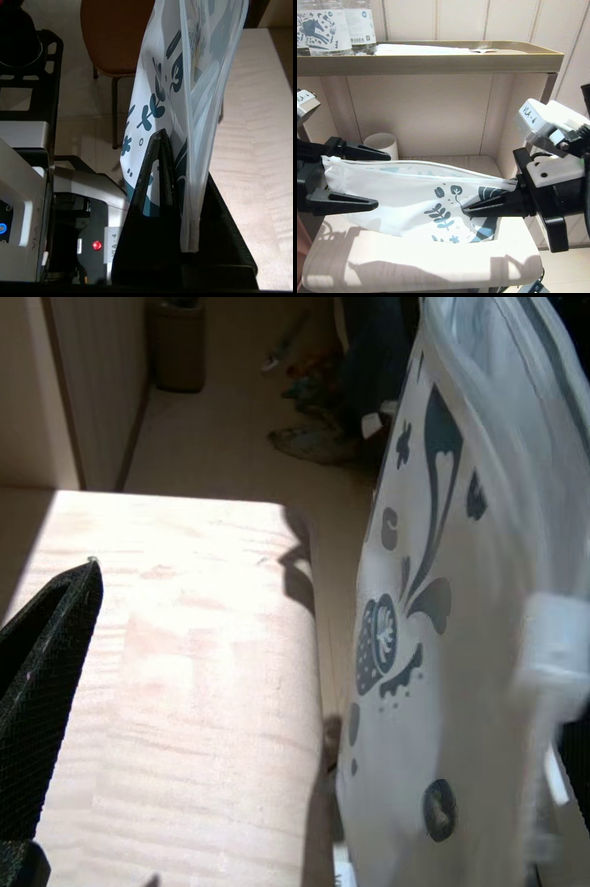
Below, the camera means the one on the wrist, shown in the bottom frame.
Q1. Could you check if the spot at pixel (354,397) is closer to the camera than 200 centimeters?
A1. Yes

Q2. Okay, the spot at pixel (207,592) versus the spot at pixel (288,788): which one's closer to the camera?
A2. The spot at pixel (288,788)

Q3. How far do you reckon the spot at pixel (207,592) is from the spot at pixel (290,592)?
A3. About 6 centimeters

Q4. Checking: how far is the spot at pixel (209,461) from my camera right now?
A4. About 176 centimeters

